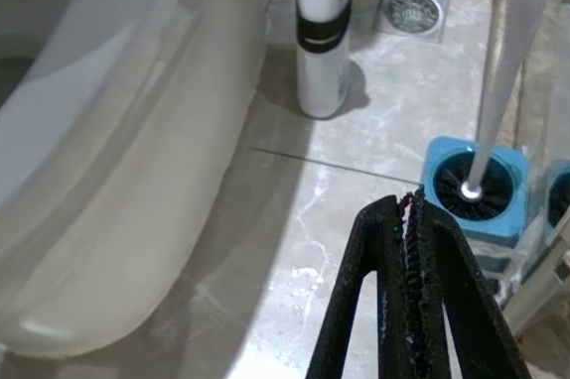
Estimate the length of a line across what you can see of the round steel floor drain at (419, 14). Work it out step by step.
True size ~ 7.3 cm
Endpoints: (387, 6), (438, 19)
Size in the image = sqrt((438 - 387)**2 + (19 - 6)**2) = 53 px
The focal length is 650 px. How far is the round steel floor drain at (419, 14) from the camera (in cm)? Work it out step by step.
Depth = focal length * true size / size in the image = 650 * 7.3 / 53 = 89.5 cm
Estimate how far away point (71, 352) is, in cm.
66.4
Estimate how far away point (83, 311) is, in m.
0.594
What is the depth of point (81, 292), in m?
0.565
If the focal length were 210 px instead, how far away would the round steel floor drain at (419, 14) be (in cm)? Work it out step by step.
Depth = focal length * true size / size in the image = 210 * 7.3 / 53 = 28.9 cm
